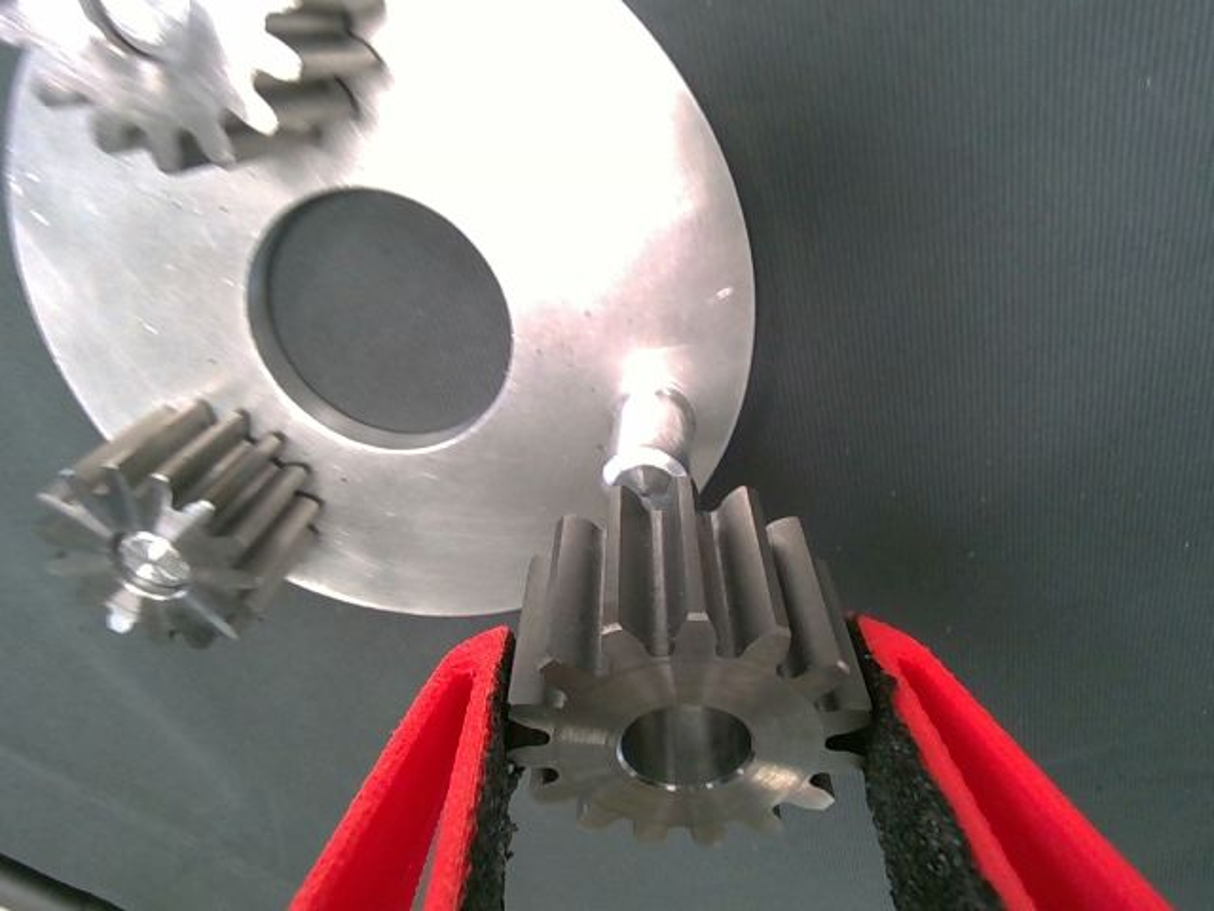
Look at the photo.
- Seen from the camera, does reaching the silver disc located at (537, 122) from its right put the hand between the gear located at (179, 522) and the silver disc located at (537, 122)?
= no
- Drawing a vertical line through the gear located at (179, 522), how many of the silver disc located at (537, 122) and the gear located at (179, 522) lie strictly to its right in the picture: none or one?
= one
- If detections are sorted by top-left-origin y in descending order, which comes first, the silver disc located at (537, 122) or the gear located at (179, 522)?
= the gear
